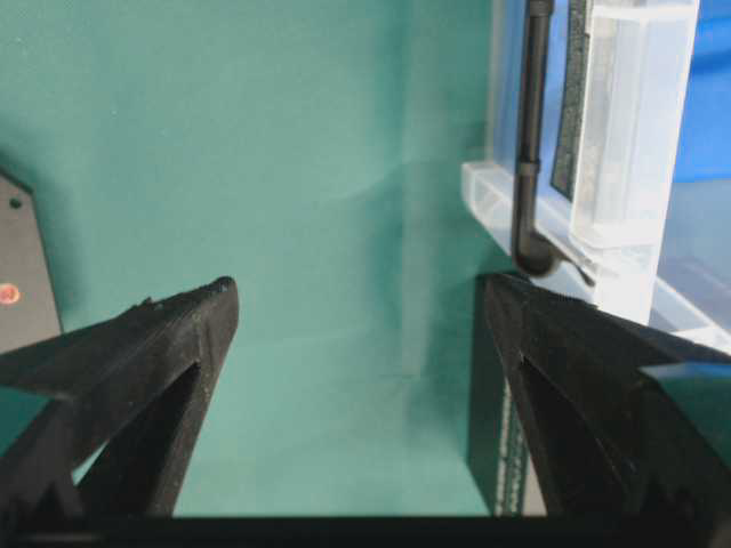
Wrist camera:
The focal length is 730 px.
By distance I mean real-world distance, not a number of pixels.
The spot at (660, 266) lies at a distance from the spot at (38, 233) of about 34.9 centimeters.
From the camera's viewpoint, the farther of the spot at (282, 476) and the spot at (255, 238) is the spot at (282, 476).
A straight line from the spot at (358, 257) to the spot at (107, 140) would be 14.0 centimeters long.
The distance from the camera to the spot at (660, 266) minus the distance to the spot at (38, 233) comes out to 9.5 centimeters.
